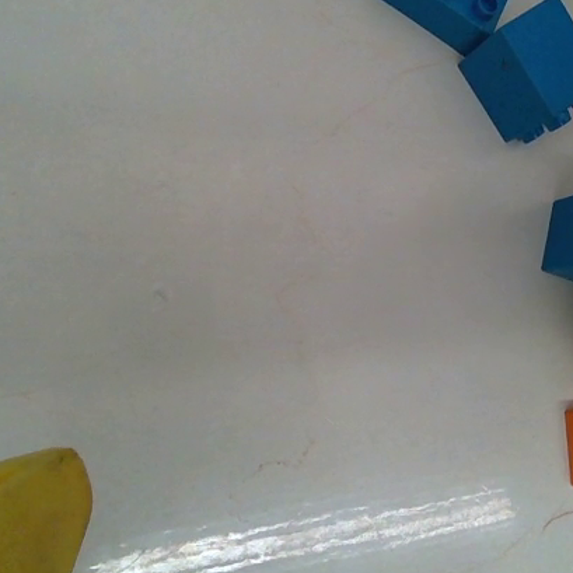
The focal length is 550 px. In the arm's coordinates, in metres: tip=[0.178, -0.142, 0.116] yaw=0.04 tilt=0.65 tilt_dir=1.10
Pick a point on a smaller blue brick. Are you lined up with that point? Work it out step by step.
Smaller blue brick: at (535, 72)
Where the gripper would land, going straight down: (256, 404)
Error right in the image: about 0.095 m
Error up in the image: about 0.118 m
Image right, in the arm's axes = (cos(yaw), sin(yaw)) = (cos(0.04), sin(0.04)) = (0.999, 0.040)
Image up, in the arm's axes = (-sin(yaw), cos(yaw)) = (-0.040, 0.999)
Move = error right * image right + error up * image up = 0.095 * (0.999, 0.040) + 0.118 * (-0.040, 0.999) = (0.090, 0.122) m
Goal = tip + move = (0.178, -0.142) + (0.090, 0.122) = (0.268, -0.020) m
Length of the move = sqrt(0.090^2 + 0.122^2) = 0.152 m
Lined up (within 0.02 m)? 0.152 >= 0.02, so no
